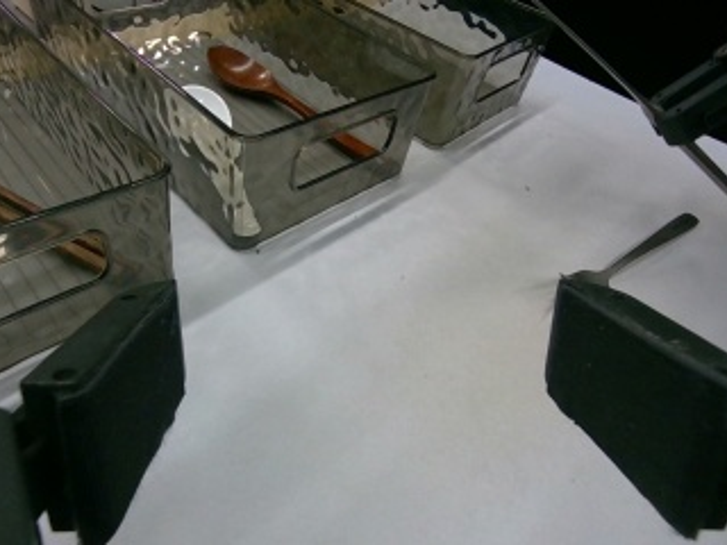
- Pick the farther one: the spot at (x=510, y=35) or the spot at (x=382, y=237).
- the spot at (x=510, y=35)
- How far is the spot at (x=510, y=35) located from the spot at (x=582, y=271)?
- 25.3 centimetres
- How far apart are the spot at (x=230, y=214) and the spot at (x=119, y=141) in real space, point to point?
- 6.5 centimetres
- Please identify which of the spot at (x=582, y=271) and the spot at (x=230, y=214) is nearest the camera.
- the spot at (x=230, y=214)
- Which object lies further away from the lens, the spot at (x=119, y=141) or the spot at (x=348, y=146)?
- the spot at (x=348, y=146)
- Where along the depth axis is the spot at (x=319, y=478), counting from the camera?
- 20.5 centimetres
